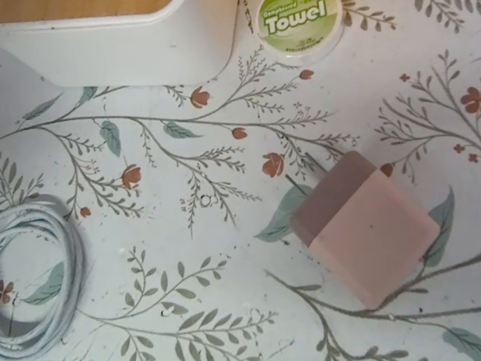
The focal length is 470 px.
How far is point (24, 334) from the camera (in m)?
0.24
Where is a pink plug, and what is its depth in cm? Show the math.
Position in the image: (361, 225)
Edges: (327, 267), (401, 190)
Span in pixels = √((401 − 327)² + (267 − 190)²) = 107 px
Physical span ≈ 4.1 cm
Distance = focal length × physical span / span in pixels = 470 × 4.1 / 107 = 18.0 cm
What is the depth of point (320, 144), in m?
0.23
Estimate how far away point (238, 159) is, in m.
0.24
